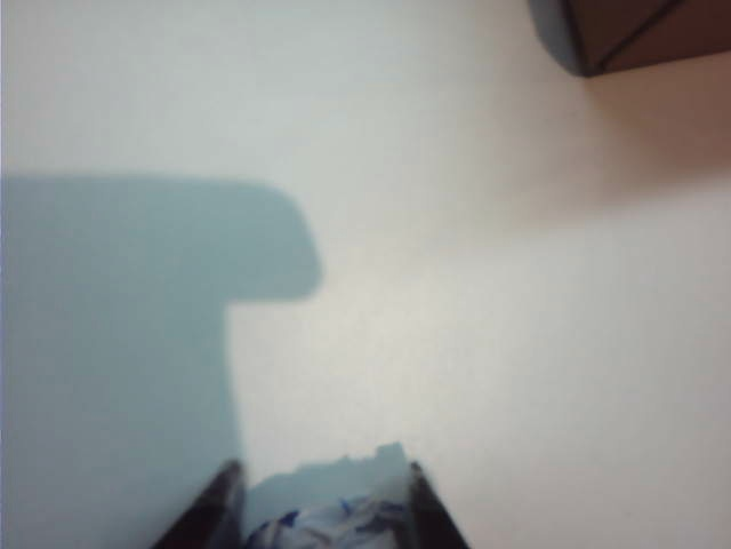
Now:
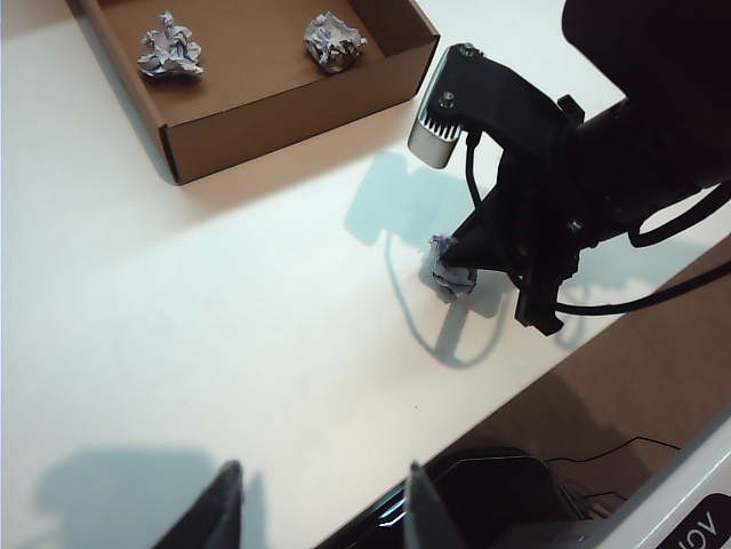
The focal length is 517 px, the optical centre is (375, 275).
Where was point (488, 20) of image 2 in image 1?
out of view
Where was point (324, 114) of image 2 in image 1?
out of view
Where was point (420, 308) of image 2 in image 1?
out of view
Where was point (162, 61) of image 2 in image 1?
out of view
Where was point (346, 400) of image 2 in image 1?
out of view
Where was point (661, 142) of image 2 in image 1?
moved
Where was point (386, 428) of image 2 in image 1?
out of view
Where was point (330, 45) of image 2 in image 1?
out of view
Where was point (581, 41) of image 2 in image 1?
moved
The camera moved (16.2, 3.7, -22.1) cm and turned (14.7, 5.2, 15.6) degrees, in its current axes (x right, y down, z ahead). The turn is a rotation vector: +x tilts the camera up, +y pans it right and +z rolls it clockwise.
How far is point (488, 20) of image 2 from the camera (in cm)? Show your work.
Match in image 1: out of view, so can't triangulate
Depth by eye ≈ 47.7 cm
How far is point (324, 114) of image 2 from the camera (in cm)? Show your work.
Match in image 1: out of view, so can't triangulate
Depth by eye ≈ 37.8 cm
